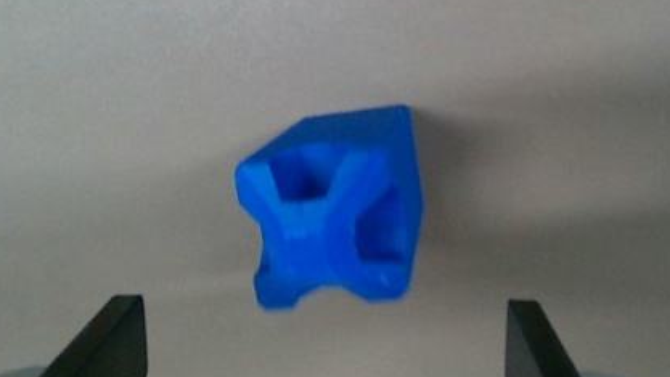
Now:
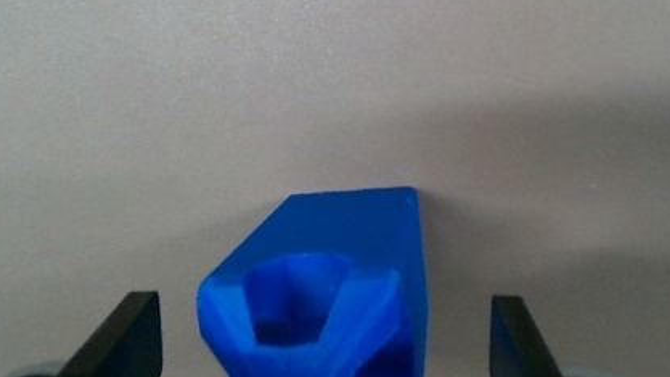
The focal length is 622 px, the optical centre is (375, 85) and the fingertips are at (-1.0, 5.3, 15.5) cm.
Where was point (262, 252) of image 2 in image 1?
[282, 146]
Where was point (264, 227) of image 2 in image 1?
[282, 134]
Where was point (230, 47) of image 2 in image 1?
out of view
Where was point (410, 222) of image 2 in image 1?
[402, 123]
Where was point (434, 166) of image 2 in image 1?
[424, 87]
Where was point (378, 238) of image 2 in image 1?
[373, 131]
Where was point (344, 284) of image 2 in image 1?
[346, 157]
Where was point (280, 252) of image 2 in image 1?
[296, 145]
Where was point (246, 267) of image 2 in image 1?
[270, 156]
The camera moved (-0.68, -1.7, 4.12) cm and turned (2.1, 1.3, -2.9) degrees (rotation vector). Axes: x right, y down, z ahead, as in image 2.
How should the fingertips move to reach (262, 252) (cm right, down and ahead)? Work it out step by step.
Match in image 1: (282, 146)
Lens distortion: small
Without the rotation = (282, 146) rotated by (-2.1, -1.3, 2.9) degrees = (264, 164)
Shift in y = 164 - 252 = -88 px
Pixels from centre = 164 - 85 = 79 px
Depth = (focal length * move down - pixels from centre * move ahead) / shift = (622 * (-1.7) - 79 * 4.12) / (-88) = (-1057.4 - 325.48) / (-88) = -1382.88 / (-88) = 15.7 cm
Right of the camera = (x - centre x) * depth / focal length = (262 - 375) * 15.7 / 622 = -2.9 cm
Down from the camera = (y - centre y) * depth / focal length = (252 - 85) * 15.7 / 622 = 4.2 cm
Offset = (right, down, depth) - fingertips = (-2.9, 4.2, 15.7) - (-1.0, 5.3, 15.5) = (-1.9, -1.1, 0.2) cm
Between the fingers? maybe
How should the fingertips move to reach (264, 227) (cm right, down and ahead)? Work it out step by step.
Match in image 1: (282, 134)
Lens distortion: small
Without the rotation = (282, 134) rotated by (-2.1, -1.3, 2.9) degrees = (264, 152)
Shift in y = 152 - 227 = -75 px
Pixels from centre = 152 - 85 = 67 px
Depth = (focal length * move down - pixels from centre * move ahead) / shift = (622 * (-1.7) - 67 * 4.12) / (-75) = (-1057.4 - 276.04) / (-75) = -1333.44 / (-75) = 17.8 cm
Right of the camera = (x - centre x) * depth / focal length = (264 - 375) * 17.8 / 622 = -3.2 cm
Down from the camera = (y - centre y) * depth / focal length = (227 - 85) * 17.8 / 622 = 4.1 cm
Offset = (right, down, depth) - fingertips = (-3.2, 4.1, 17.8) - (-1.0, 5.3, 15.5) = (-2.2, -1.2, 2.3) cm
Between the fingers? no
